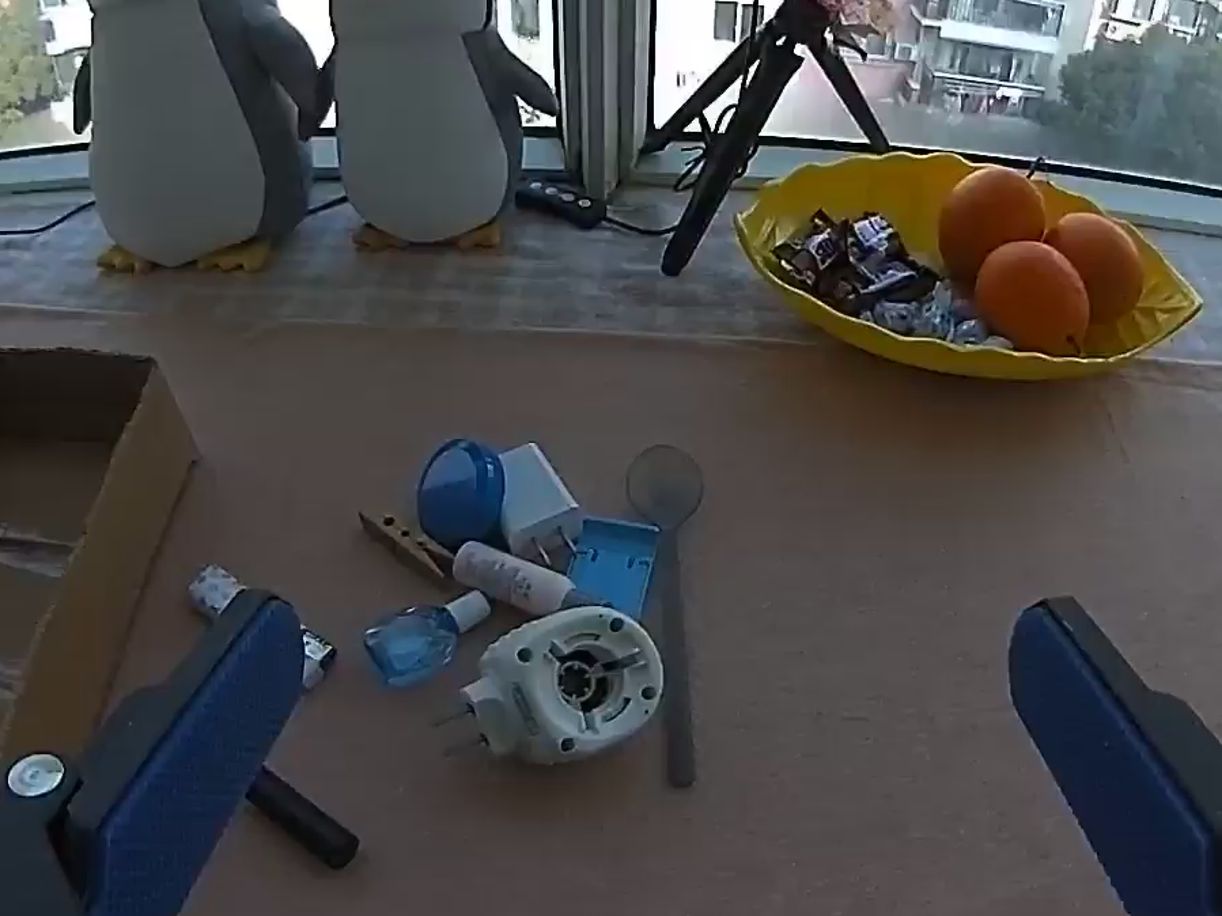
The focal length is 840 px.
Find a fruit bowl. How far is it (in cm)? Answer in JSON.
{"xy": [901, 188], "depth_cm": 55.9}
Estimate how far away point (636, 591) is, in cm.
35.6
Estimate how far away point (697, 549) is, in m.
0.379
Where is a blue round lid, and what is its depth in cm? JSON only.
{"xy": [462, 481], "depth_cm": 36.5}
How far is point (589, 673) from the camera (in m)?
0.289
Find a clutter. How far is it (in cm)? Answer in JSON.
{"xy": [568, 684], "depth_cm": 28.4}
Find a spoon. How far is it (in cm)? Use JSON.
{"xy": [666, 476], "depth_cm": 40.1}
